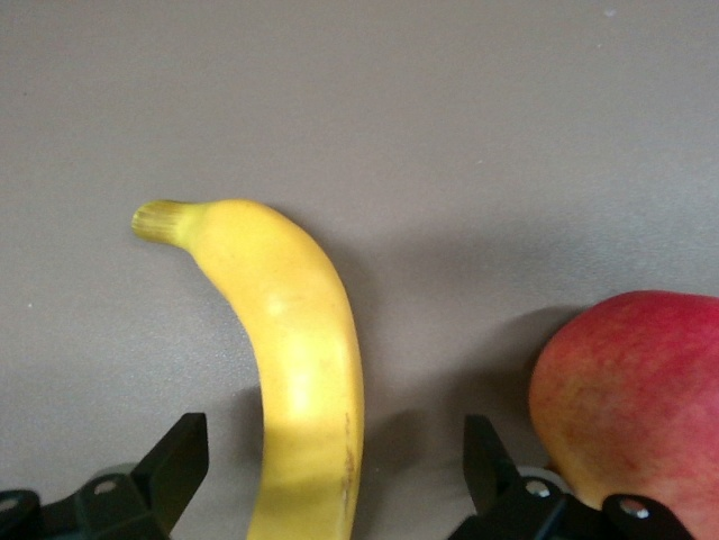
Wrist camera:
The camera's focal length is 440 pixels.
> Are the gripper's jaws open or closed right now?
Open, spread apart
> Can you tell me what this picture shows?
A yellow banana and a rounded red-and-yellow fruit rest on a plain grey surface, with two dark gripper fingers reaching in from the bottom.
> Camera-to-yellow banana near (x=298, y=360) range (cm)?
14.2 cm
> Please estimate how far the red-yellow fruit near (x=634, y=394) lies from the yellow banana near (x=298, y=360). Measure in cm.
9.6 cm
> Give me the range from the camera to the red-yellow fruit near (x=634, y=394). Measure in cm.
11.0 cm
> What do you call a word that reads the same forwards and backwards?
A palindrome
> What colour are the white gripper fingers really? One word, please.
Black
